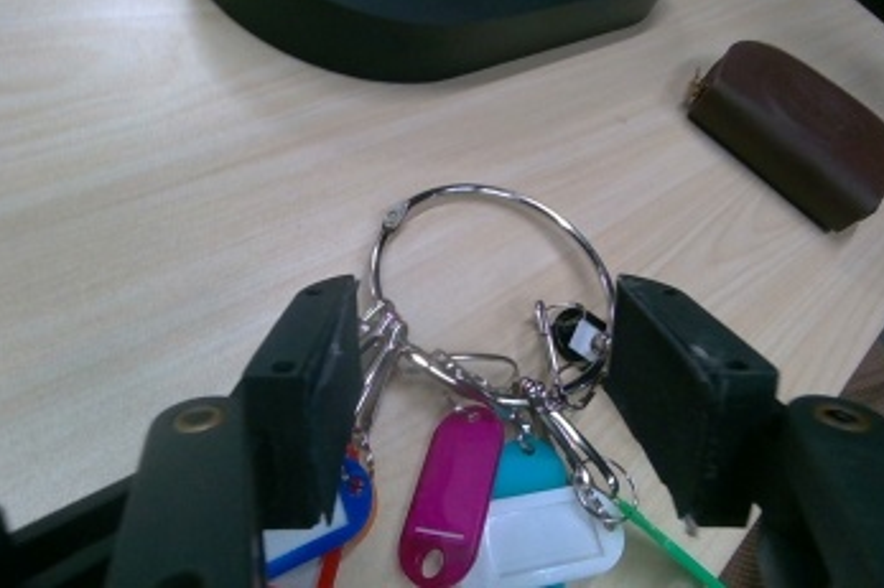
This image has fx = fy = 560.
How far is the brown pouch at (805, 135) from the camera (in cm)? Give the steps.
True size ≈ 10.1 cm
Opposite edges: (718, 63), (881, 198)
Size in pixels = √((881 − 718)² + (198 − 63)²) = 212 px
Depth = focal length × true size ÷ size in pixels = 560 × 10.1 ÷ 212 = 26.7 cm
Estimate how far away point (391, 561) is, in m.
0.140
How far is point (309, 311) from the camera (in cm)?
9.0
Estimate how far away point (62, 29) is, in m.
0.187
